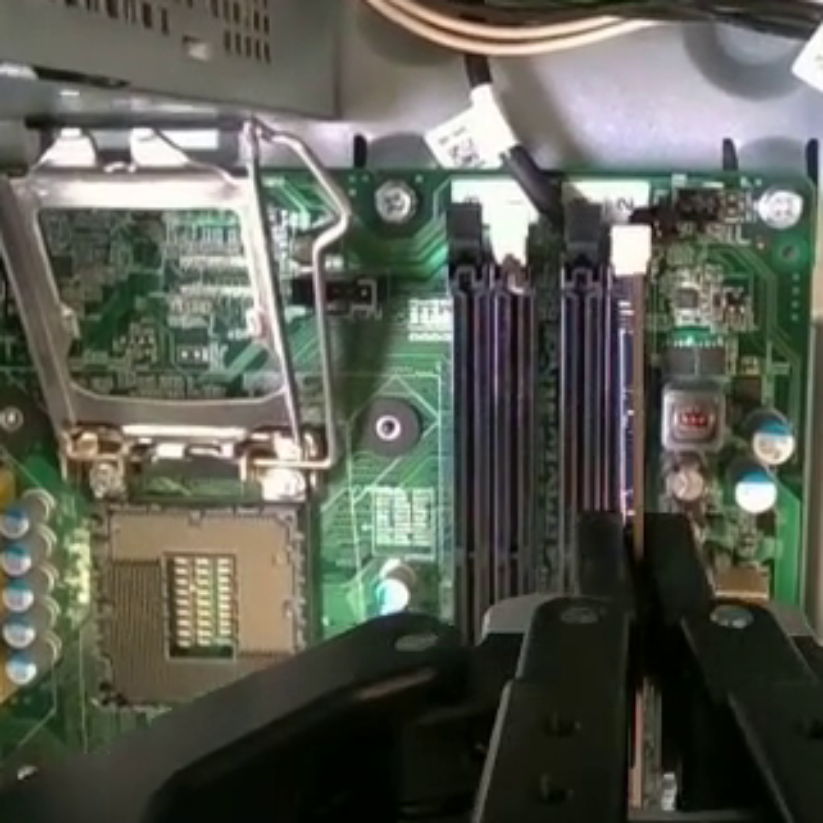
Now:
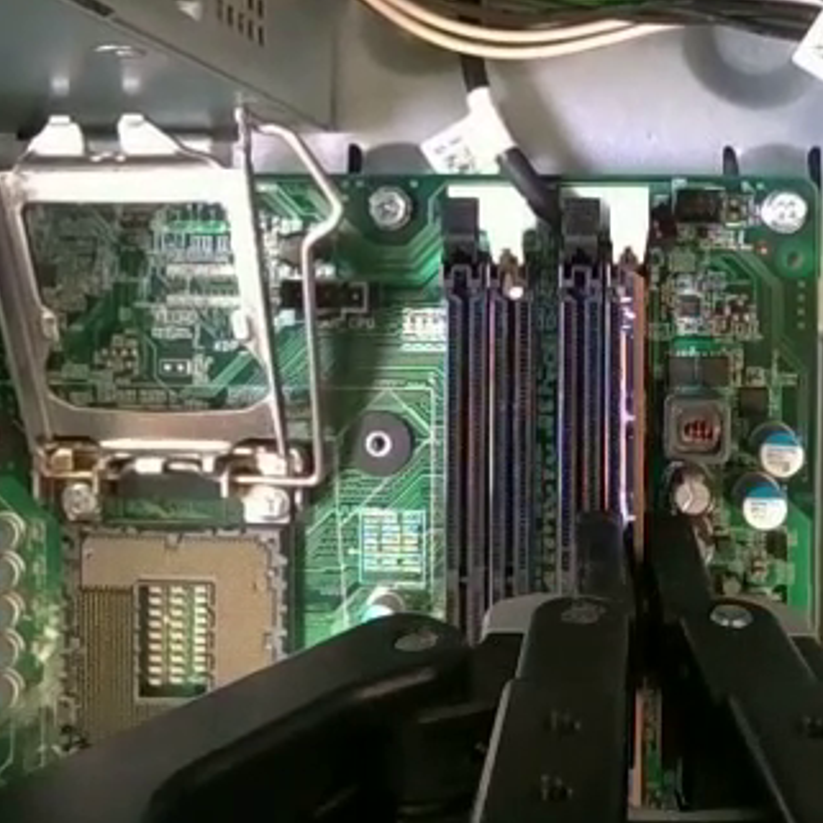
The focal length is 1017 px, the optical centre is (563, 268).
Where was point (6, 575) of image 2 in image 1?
[40, 548]
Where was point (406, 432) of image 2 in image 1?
[414, 416]
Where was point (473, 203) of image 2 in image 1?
[476, 207]
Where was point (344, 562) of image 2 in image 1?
[358, 537]
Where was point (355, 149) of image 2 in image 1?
[359, 140]
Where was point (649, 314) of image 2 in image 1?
[648, 306]
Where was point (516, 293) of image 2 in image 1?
[519, 290]
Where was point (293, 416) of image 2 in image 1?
[306, 402]
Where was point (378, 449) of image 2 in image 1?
[388, 433]
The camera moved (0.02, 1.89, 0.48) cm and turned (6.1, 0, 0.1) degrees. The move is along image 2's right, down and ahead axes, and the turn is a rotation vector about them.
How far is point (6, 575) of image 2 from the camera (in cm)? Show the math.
Same point in image 1: (40, 548)
Lens distortion: small
With the camera's turn undone = (40, 548) rotated by (-6.1, 0, -0.1) degrees = (22, 669)
Shift in y = 669 - 575 = 94 px
Pixels from centre = 669 - 268 = 401 px
Depth = (focal length * move down - pixels from centre * move ahead) / shift = (1017 * 1.89 - 401 * 0.48) / 94 = (1922.13 - 192.48) / 94 = 1729.65 / 94 = 18.4 cm
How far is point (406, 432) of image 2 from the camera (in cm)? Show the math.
Same point in image 1: (414, 416)
Lens distortion: small
With the camera's turn undone = (414, 416) rotated by (-6.1, 0, -0.1) degrees = (411, 529)
Shift in y = 529 - 432 = 97 px
Pixels from centre = 529 - 268 = 261 px
Depth = (focal length * move down - pixels from centre * move ahead) / shift = (1017 * 1.89 - 261 * 0.48) / 97 = (1922.13 - 125.28) / 97 = 1796.85 / 97 = 18.5 cm
